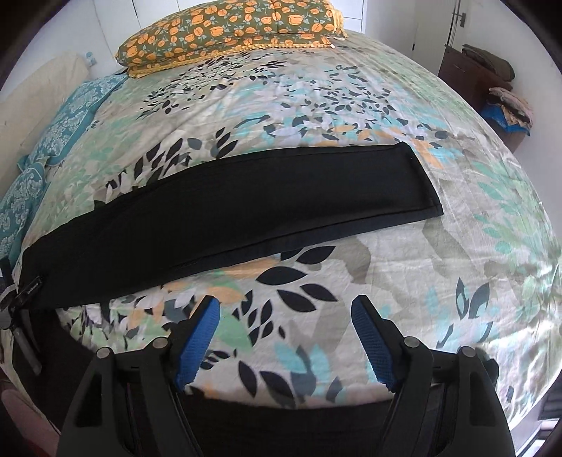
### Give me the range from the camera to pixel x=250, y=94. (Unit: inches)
around 15.1in

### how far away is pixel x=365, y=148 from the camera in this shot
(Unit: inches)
around 11.1in

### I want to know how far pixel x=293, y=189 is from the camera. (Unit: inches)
around 9.9in

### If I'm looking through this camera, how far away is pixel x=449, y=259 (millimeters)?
around 202mm

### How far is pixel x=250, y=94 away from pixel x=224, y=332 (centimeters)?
around 44.5cm

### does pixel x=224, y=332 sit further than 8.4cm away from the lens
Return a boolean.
true

